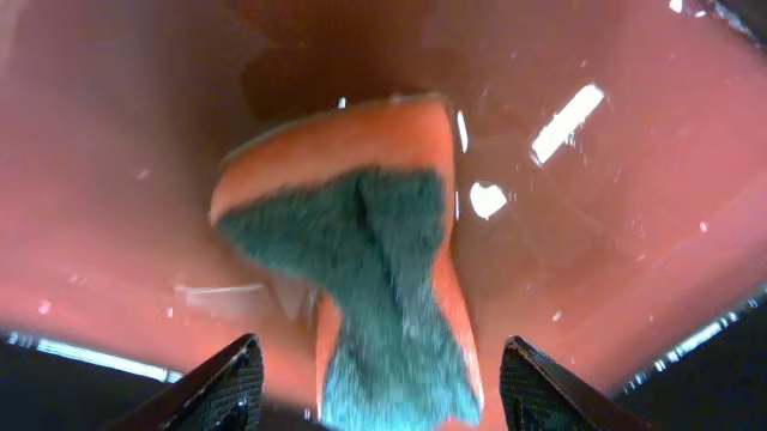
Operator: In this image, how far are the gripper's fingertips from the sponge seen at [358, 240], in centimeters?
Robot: 3 cm.
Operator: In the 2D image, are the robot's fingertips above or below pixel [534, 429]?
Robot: Above.
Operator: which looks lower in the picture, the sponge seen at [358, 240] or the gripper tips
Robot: The gripper tips.
